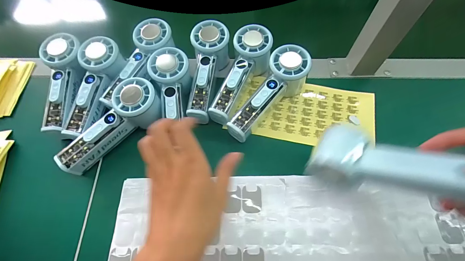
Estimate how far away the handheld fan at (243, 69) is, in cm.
36.4
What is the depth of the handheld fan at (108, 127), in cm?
33.2
